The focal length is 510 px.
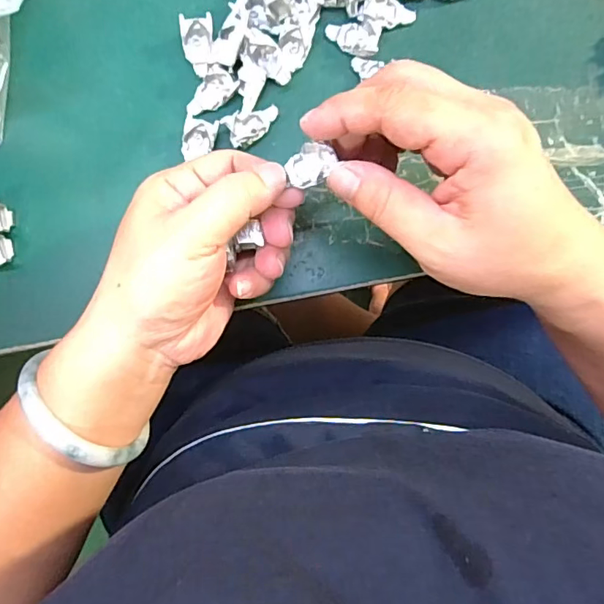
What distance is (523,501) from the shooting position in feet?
0.585

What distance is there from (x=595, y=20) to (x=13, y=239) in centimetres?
34.8

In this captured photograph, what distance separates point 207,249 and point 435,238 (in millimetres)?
89

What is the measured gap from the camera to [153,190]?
0.219 metres

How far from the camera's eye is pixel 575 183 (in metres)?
0.286

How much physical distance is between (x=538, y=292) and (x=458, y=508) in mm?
89

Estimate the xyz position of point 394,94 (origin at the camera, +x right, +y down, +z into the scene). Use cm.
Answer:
(3.4, -7.7, 18.9)

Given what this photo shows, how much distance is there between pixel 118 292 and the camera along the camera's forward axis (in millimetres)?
201

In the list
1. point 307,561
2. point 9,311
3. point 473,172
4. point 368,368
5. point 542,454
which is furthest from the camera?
point 368,368

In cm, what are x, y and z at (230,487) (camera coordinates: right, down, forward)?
(-2.8, 7.2, 19.8)

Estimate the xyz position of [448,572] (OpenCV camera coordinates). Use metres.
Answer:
(0.044, 0.082, 0.162)

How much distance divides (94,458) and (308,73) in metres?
0.230

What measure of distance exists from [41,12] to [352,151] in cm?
21.5

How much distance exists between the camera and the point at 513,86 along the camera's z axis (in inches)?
11.33

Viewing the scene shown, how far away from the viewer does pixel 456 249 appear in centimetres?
19.7

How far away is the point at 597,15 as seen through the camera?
0.289 m

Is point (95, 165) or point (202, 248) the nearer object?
point (202, 248)

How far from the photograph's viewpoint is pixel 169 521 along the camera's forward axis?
0.186m

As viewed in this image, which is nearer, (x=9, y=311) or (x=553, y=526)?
(x=553, y=526)

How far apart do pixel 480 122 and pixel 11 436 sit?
0.230 metres

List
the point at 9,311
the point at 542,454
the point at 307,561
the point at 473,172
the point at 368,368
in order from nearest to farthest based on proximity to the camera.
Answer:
the point at 307,561, the point at 473,172, the point at 542,454, the point at 9,311, the point at 368,368

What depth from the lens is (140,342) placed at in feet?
0.678

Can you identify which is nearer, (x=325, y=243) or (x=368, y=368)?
(x=325, y=243)
